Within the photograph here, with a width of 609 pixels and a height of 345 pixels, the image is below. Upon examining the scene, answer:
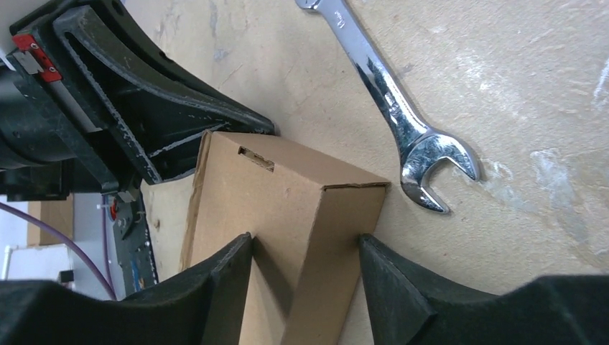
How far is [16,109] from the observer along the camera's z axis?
0.155m

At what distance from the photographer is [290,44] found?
21.2cm

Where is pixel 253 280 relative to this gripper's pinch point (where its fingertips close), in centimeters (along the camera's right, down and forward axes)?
(-2.6, 2.4, 0.2)

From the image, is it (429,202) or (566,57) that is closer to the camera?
(566,57)

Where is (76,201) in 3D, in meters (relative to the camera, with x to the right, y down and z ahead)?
(-0.571, 0.060, 0.752)

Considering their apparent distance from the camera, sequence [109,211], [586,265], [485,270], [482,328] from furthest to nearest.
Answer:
[109,211], [485,270], [586,265], [482,328]

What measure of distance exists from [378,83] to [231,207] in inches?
3.91

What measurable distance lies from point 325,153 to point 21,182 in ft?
1.284

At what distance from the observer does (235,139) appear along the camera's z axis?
0.171 metres

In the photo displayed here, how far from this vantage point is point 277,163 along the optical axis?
0.451 feet

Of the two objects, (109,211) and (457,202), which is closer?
(457,202)

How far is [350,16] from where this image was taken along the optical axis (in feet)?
0.568

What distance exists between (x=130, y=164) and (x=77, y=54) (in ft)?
0.220

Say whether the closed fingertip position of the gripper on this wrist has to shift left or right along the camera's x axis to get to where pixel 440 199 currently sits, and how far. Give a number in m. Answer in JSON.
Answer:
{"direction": "right", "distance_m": 0.060}

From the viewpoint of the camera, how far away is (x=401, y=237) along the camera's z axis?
151 millimetres

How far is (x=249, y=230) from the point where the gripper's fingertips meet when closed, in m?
0.028

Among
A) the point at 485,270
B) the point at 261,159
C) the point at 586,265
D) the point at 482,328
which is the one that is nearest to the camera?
the point at 482,328

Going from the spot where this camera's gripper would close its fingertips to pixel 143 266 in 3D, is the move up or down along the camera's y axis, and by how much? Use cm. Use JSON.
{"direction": "down", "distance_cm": 9.3}

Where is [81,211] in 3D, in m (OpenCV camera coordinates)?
(-0.521, 0.079, 0.703)

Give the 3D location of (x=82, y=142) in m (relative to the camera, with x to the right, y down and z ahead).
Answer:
(-0.116, -0.017, 0.157)

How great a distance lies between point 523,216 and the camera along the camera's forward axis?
0.116m

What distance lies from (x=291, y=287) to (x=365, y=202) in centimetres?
5.0

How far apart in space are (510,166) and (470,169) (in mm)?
14

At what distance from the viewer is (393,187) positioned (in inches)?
6.09

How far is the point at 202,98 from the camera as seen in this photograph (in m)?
0.182

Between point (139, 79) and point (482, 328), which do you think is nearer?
point (482, 328)

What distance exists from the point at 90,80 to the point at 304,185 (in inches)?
4.54
